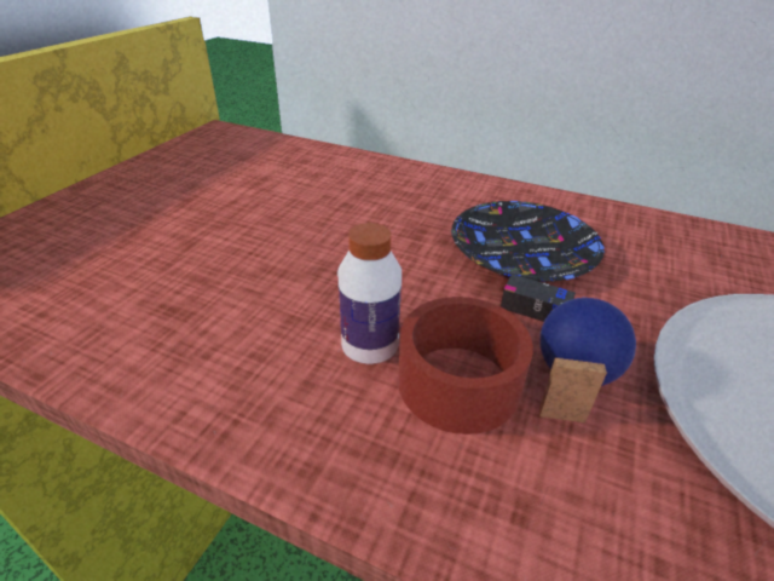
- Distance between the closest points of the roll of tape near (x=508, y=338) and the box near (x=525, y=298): 5.5 cm
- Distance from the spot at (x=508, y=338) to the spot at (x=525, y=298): 7.5 cm
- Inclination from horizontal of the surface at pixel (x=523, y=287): 1 deg
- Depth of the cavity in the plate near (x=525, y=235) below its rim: 1.6 cm
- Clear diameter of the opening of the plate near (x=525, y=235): 14.7 cm
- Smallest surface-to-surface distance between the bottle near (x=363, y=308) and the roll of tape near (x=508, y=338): 1.1 cm
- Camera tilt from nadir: 52 deg
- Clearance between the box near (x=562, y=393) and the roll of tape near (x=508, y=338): 1.5 cm
